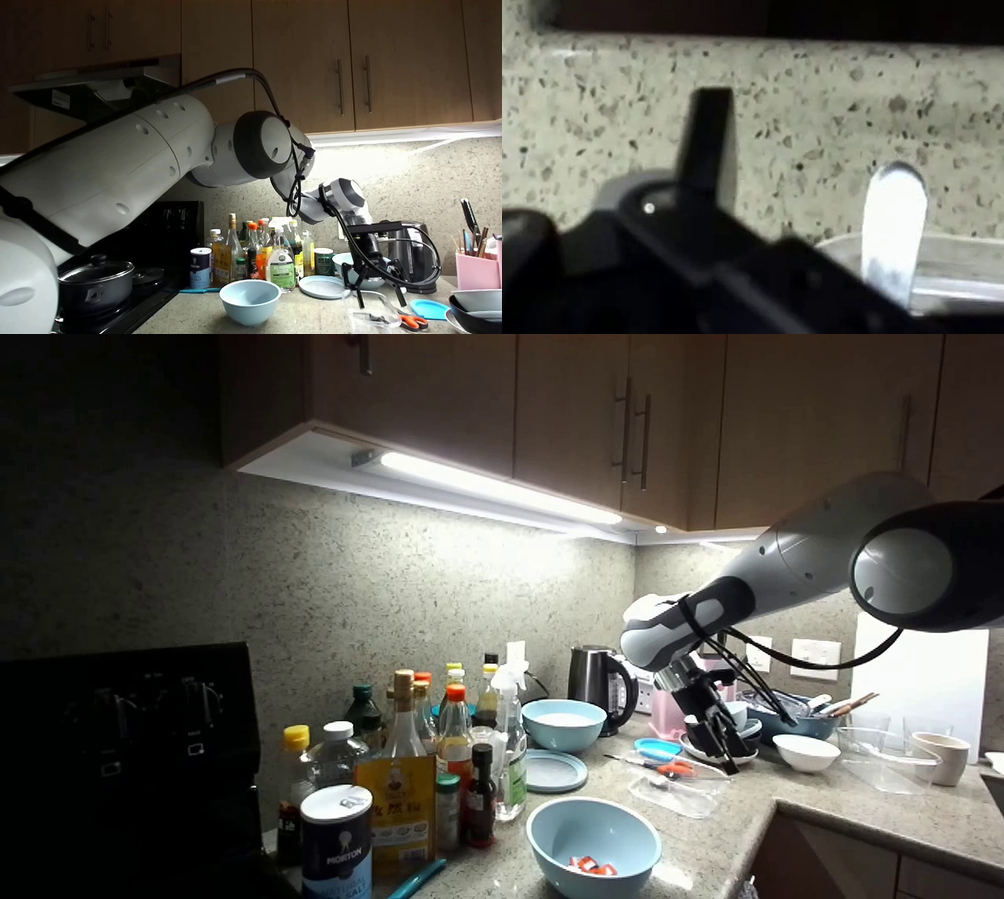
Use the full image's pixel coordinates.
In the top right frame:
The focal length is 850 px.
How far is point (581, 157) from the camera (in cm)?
28.1
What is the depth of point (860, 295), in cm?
9.0
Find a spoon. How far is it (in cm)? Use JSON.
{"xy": [893, 230], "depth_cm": 19.6}
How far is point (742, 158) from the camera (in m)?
0.275
